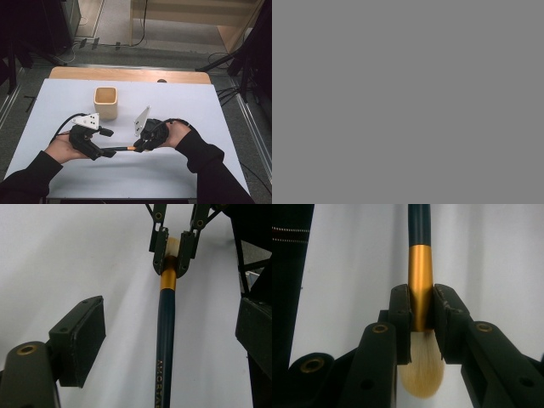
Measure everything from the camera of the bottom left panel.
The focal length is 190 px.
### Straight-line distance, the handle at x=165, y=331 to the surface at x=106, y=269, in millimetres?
approx 176 millimetres

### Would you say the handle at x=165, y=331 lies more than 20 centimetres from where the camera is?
no

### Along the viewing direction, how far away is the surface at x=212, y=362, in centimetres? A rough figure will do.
About 21 centimetres from the camera.

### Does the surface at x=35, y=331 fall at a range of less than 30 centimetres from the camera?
yes

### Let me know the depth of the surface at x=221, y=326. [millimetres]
241 millimetres, roughly.

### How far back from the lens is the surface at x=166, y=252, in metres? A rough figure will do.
About 0.17 metres from the camera.

